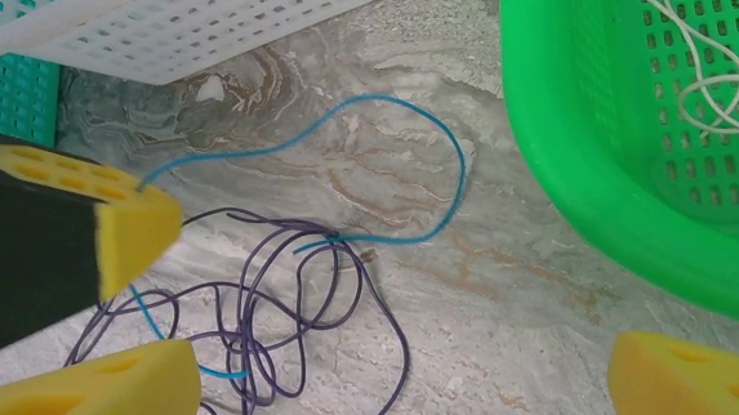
Determine whether the gripper fingers lie to the left or right of the green basket @ (590, 143) in image coordinates.
Answer:
left
Which way in the image should the gripper move, vertically, to back off from the green basket @ (590, 143)? Reply with up or down.
Answer:
down
